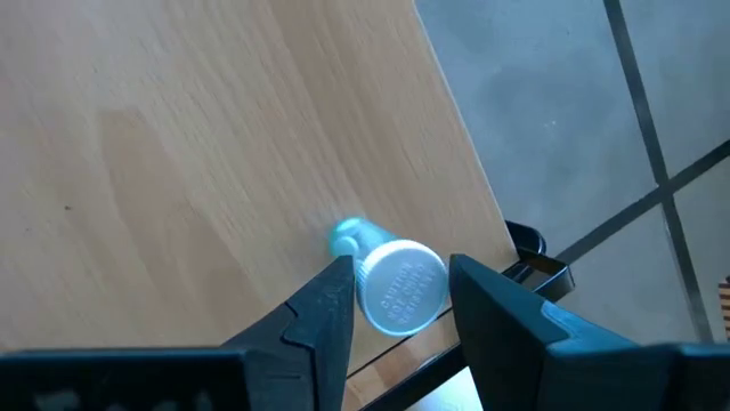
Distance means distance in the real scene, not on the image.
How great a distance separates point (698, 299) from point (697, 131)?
2.540 feet

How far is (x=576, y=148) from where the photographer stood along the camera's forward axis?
4.506ft

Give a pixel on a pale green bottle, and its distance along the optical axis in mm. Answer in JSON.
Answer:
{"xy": [394, 288], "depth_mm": 99}

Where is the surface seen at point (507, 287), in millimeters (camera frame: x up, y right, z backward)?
(-18, 30, -84)

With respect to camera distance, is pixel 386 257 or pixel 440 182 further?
pixel 440 182

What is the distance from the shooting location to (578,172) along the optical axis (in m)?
1.390

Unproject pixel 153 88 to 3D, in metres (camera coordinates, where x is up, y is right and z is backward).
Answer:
(0.042, -0.078, -0.131)

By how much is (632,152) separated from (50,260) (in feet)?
5.818

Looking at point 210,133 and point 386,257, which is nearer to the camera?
point 386,257

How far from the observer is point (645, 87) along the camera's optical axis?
1.447 m

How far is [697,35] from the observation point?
59.37 inches

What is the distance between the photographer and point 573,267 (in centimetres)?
144.4

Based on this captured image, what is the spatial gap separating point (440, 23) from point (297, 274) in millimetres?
1190

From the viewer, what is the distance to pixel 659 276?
5.276 ft

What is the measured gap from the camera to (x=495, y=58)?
1.225 m

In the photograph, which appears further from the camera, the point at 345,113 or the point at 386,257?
the point at 345,113

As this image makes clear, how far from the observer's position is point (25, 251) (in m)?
0.126

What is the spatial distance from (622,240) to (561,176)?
432mm
